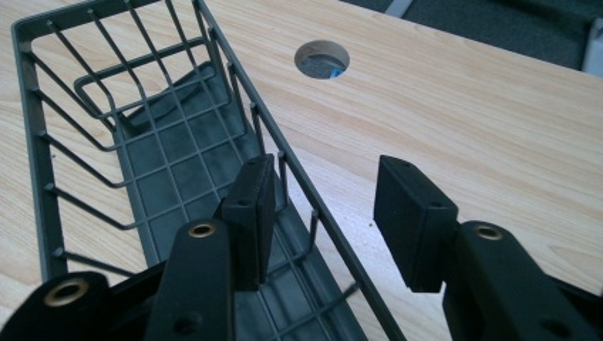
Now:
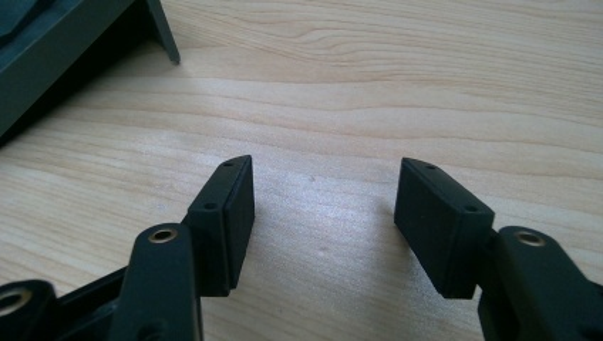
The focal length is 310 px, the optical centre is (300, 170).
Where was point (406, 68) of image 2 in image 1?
out of view
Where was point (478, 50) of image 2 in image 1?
out of view
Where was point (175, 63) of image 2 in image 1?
out of view
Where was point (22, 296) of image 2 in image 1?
on the gripper
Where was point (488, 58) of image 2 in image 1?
out of view
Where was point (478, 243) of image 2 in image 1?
on the gripper
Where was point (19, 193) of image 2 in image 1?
out of view
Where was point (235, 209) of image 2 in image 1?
on the gripper
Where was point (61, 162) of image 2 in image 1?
out of view
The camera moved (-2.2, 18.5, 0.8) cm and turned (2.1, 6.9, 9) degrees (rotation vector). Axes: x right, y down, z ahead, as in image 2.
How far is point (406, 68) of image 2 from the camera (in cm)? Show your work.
In image 1: out of view, so can't triangulate
Depth ≈ 14.7 cm
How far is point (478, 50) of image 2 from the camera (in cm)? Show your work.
In image 1: out of view, so can't triangulate
Depth ≈ 15.4 cm
